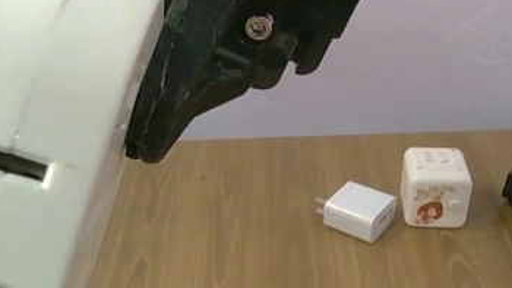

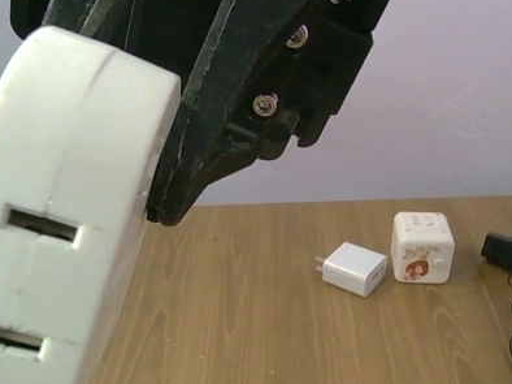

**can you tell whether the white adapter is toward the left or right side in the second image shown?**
right

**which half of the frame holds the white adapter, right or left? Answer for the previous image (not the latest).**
right

